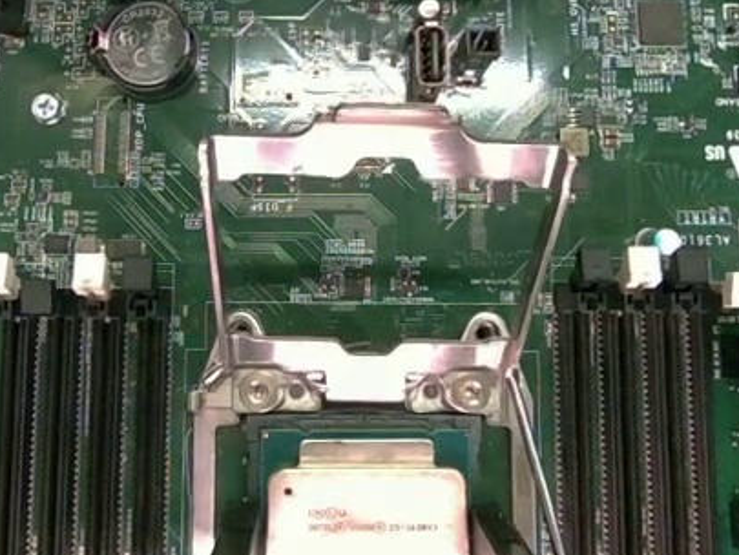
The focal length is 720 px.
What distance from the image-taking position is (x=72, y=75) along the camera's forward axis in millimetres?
165

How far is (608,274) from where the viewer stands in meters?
0.15

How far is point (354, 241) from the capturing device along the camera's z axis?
167mm

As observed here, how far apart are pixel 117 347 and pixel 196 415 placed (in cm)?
2.3

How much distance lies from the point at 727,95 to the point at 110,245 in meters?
0.15

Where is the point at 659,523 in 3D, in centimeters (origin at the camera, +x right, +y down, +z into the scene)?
(6.3, 5.3, 16.4)

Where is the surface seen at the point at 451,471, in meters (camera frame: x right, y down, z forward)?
(0.017, 0.040, 0.153)

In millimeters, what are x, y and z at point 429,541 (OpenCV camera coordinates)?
(12, 53, 151)

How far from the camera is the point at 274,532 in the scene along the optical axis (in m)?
0.15

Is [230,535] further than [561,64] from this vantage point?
No

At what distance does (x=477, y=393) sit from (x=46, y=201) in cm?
10.8

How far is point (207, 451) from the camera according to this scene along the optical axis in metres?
0.16

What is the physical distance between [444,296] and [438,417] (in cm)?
2.7

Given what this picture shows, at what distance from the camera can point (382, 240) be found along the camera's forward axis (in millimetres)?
167

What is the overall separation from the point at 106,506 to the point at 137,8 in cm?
11.3

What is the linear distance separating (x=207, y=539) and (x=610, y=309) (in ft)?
0.34

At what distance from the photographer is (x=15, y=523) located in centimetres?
15.8

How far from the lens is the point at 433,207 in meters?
0.17

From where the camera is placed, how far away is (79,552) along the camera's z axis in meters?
0.16

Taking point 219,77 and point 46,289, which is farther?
point 219,77
